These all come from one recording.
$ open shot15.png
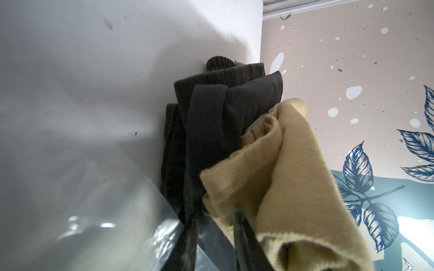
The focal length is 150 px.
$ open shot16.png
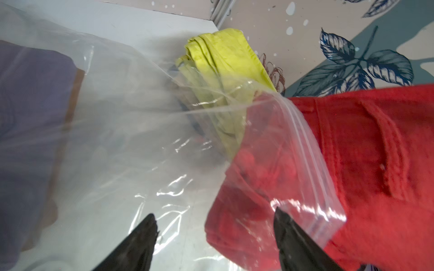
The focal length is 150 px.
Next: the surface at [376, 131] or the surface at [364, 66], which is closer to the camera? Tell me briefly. the surface at [376, 131]
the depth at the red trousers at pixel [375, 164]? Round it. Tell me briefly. Depth: 6 in.
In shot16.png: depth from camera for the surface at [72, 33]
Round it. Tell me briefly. Estimated at 12 in.
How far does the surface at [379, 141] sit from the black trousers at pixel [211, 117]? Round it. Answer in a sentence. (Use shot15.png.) It's about 20 in.
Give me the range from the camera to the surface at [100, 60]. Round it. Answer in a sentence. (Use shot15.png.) I'd estimate 3 in.
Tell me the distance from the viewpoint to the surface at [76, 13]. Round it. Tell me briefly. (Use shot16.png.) Roughly 13 in from the viewpoint.
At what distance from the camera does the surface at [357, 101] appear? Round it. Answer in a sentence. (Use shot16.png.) The depth is 8 in.
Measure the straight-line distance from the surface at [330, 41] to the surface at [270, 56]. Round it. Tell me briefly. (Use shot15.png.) Close to 6 in.
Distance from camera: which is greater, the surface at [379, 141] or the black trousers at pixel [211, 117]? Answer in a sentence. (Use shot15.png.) The more distant is the surface at [379, 141].
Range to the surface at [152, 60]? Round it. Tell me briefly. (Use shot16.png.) 16 in, roughly.
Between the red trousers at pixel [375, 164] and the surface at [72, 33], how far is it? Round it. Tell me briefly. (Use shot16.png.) ~21 in
